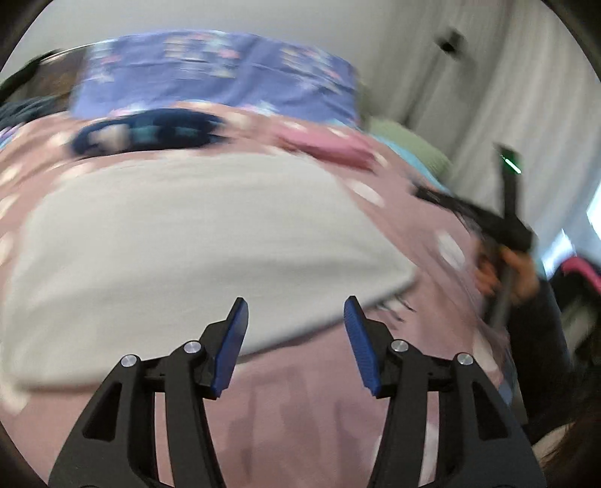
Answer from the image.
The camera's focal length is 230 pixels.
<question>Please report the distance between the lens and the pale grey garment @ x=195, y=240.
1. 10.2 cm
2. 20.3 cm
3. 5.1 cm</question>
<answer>2</answer>
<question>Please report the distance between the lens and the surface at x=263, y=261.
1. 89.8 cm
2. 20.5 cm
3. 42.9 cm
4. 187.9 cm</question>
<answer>2</answer>
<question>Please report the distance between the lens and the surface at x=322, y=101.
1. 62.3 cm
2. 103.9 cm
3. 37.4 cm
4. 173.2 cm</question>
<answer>2</answer>
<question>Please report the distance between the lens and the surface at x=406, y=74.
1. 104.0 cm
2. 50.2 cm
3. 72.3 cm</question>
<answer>1</answer>
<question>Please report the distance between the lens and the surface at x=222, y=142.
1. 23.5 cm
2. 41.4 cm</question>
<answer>2</answer>
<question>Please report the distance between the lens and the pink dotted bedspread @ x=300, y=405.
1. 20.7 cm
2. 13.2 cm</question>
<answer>2</answer>
